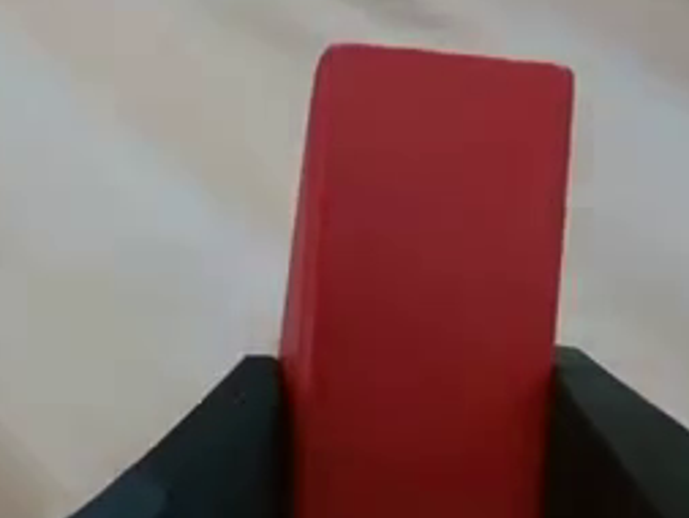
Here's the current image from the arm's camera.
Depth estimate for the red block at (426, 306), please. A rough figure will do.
94 mm
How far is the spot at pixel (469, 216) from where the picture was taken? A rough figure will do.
95 mm
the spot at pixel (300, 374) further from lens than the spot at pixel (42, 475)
nope
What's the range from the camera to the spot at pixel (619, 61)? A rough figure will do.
261 mm
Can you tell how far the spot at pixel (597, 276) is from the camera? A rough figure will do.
248 mm
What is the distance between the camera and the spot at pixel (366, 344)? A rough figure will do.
93 mm
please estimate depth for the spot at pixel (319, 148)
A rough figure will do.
94 mm
